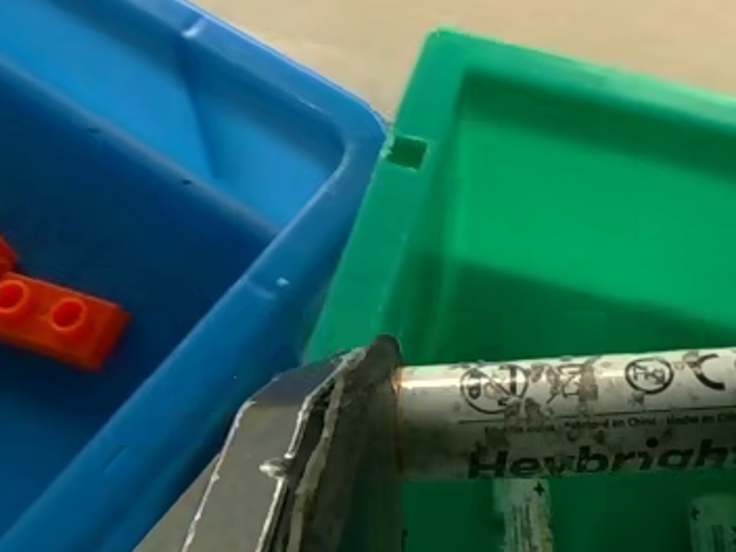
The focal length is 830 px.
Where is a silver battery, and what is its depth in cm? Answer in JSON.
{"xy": [596, 410], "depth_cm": 9.3}
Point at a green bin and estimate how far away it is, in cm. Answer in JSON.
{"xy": [672, 195], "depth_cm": 17.5}
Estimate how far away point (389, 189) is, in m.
0.158
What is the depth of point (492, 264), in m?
0.196
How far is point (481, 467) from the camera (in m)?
0.095
